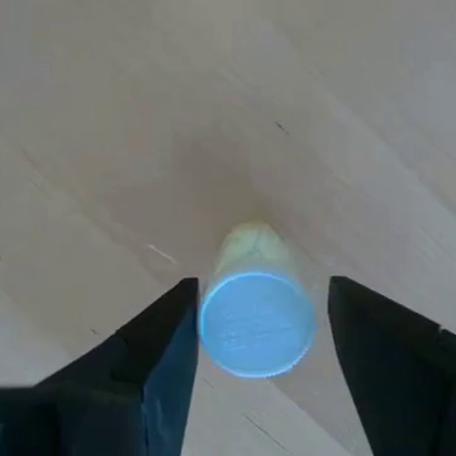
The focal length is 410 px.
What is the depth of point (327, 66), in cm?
13.8
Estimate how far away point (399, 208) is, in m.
0.15
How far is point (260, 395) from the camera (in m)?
0.17
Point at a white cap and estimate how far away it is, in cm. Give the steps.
Location: (256, 321)
Endpoints: (252, 271), (260, 375)
Span in the image = √((260 - 252)² + (375 - 271)²) = 104 px
Actual span ≈ 2.4 cm
Depth = focal length × actual span / span in the image = 410 × 2.4 / 104 = 9.5 cm
